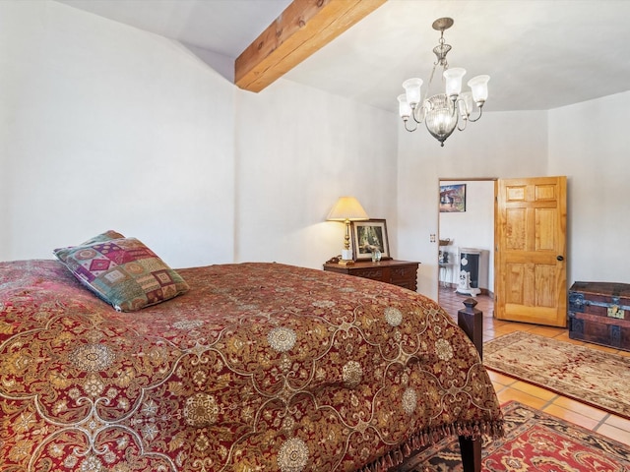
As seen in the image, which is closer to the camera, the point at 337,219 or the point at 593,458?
the point at 593,458

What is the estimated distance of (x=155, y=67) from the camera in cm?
285

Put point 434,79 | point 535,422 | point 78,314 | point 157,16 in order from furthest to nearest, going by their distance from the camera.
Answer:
point 434,79, point 157,16, point 535,422, point 78,314

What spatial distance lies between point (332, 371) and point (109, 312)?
0.75 meters

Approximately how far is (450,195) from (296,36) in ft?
18.6

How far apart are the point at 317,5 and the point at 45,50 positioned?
2007 millimetres

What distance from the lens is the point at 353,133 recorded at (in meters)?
4.29

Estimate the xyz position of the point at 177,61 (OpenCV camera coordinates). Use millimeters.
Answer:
(-1220, -1552, 2955)

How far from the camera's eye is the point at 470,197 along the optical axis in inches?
269

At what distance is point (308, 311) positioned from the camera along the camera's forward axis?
3.82 ft

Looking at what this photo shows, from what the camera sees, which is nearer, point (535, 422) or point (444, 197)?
point (535, 422)

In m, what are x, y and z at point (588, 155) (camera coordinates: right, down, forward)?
(3.52, -1.03, 4.29)

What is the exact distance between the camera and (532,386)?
2.65m

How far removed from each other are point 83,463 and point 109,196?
238 cm

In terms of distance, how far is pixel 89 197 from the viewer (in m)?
2.57

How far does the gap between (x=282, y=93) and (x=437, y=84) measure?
176 cm

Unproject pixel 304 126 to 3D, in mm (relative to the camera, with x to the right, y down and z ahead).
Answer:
(-119, -1268, 3844)

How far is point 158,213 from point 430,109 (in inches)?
96.5

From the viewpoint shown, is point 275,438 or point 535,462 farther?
point 535,462

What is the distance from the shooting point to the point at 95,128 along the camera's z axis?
260 cm

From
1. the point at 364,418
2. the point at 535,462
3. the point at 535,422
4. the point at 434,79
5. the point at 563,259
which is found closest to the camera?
the point at 364,418

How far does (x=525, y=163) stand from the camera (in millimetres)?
4629

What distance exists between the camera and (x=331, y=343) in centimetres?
108
